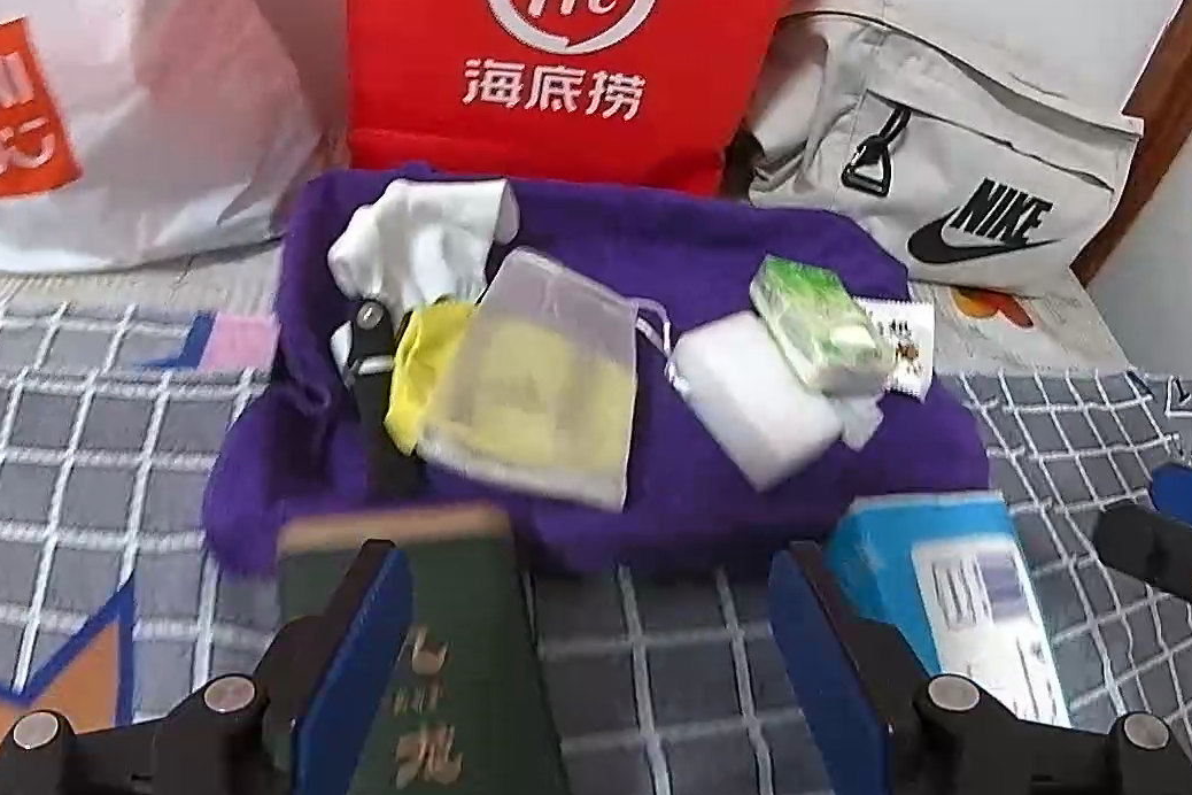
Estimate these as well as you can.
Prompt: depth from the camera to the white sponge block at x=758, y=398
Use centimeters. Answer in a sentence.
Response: Seen from the camera, the white sponge block at x=758, y=398 lies at a depth of 32.2 cm.

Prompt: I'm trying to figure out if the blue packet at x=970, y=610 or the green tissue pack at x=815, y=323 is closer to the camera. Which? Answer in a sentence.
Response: In the depth comparison of the blue packet at x=970, y=610 and the green tissue pack at x=815, y=323, the closer one is the blue packet.

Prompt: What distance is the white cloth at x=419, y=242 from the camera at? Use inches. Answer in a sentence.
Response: The depth of the white cloth at x=419, y=242 is 12.9 in.

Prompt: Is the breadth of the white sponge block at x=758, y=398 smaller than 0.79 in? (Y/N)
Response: N

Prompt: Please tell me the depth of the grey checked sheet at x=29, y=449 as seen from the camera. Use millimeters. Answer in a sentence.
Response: The grey checked sheet at x=29, y=449 is at a depth of 253 mm.

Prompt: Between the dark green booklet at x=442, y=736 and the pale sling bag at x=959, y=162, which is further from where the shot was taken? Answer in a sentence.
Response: Of the pair the pale sling bag at x=959, y=162 and the dark green booklet at x=442, y=736, the one farther out is the pale sling bag.

